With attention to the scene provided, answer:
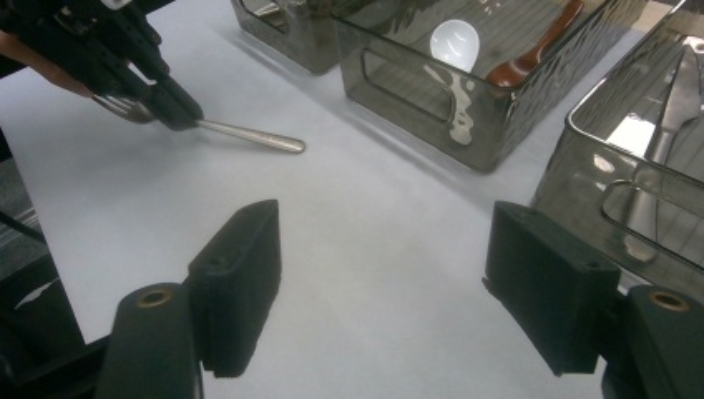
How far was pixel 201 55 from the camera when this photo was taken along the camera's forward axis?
15.69 inches

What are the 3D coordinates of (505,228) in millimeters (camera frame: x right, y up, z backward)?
(40, -7, -92)

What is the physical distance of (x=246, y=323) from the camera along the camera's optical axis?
7.2 cm

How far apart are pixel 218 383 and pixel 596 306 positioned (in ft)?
0.650

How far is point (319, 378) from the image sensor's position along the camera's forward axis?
197 mm

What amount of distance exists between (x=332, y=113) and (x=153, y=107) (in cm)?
14.3

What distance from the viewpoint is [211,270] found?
67 millimetres

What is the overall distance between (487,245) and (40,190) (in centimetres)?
36.4

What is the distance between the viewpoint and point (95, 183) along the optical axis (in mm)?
304

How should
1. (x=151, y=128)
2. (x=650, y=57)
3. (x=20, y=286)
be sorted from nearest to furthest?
(x=650, y=57)
(x=151, y=128)
(x=20, y=286)

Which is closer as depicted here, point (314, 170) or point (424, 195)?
point (424, 195)

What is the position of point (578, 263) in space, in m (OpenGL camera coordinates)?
(0.044, -0.012, -0.069)

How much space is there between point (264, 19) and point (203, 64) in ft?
0.276

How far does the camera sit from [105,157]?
32.1cm

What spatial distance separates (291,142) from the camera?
295mm

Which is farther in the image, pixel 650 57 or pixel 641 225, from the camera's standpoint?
pixel 650 57

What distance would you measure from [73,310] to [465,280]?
25.7 centimetres

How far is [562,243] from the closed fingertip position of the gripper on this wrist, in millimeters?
51

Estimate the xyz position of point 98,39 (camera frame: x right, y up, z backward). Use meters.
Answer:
(-0.179, 0.115, -0.254)

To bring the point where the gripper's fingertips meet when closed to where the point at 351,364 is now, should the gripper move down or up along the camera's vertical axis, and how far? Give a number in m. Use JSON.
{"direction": "down", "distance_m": 0.082}

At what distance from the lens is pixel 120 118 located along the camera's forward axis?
350 millimetres

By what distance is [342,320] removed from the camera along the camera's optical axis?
0.701 ft

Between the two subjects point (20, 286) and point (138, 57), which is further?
point (20, 286)

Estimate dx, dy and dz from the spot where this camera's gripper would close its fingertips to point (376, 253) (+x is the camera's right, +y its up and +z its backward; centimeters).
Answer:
(0.7, -2.6, -12.3)

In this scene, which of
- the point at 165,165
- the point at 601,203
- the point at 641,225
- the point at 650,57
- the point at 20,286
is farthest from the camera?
the point at 20,286

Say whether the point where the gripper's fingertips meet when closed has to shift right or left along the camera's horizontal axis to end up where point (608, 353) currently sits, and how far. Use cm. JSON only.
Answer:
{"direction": "right", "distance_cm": 4.0}

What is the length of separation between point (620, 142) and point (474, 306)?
0.171 m
